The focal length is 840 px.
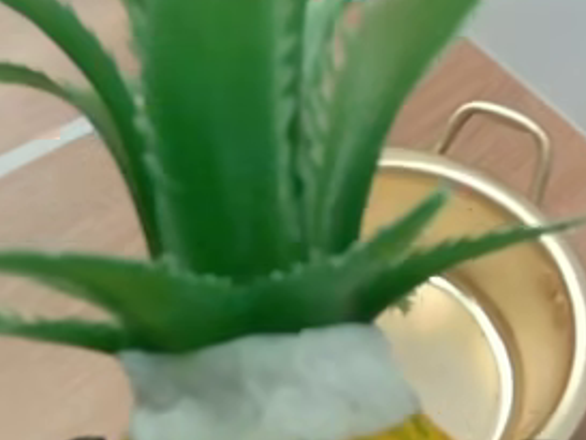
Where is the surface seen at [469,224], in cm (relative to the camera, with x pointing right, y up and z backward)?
(7.8, -0.2, -36.2)

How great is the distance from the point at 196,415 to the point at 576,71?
0.428m

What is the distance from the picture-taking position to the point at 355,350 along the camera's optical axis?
0.095 metres

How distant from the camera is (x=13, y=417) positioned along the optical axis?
1.226ft

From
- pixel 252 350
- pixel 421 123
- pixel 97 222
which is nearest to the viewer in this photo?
pixel 252 350

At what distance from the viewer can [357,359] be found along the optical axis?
0.309 feet

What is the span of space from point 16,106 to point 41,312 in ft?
0.431

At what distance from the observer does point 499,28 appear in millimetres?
502

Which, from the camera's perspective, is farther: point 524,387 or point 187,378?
point 524,387

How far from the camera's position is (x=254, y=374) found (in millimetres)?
90

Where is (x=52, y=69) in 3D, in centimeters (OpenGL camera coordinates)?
(-13.3, 8.4, -49.2)

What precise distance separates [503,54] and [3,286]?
31.5cm

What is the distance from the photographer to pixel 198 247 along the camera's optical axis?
0.296ft

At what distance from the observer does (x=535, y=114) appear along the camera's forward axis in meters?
0.493

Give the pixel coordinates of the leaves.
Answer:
(391, 273)

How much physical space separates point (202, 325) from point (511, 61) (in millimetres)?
454

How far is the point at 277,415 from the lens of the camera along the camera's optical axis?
0.290 feet

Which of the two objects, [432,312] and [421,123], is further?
[421,123]
